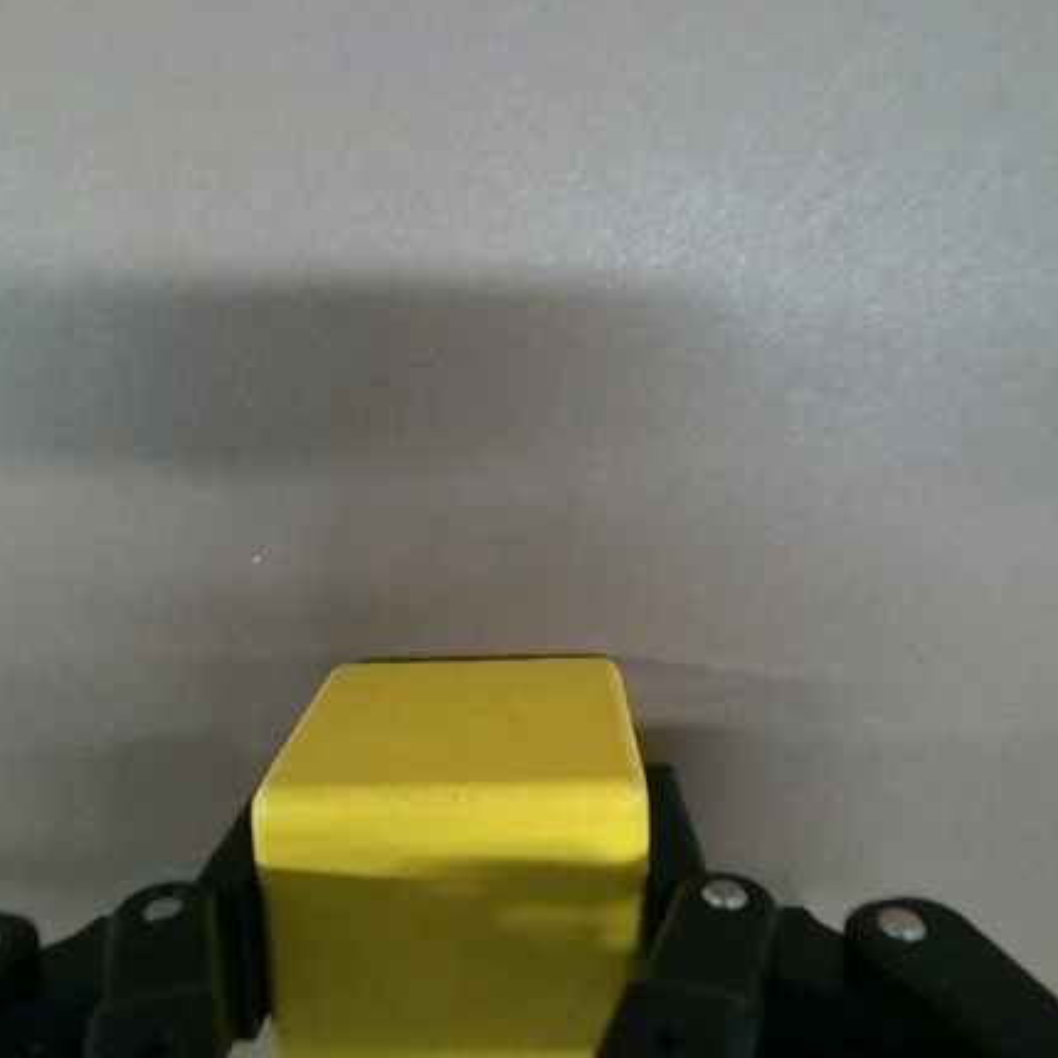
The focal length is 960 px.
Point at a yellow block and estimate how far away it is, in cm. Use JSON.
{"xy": [455, 810], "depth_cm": 11.9}
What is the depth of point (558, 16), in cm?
15.2
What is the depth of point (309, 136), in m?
0.156
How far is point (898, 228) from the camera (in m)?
0.155
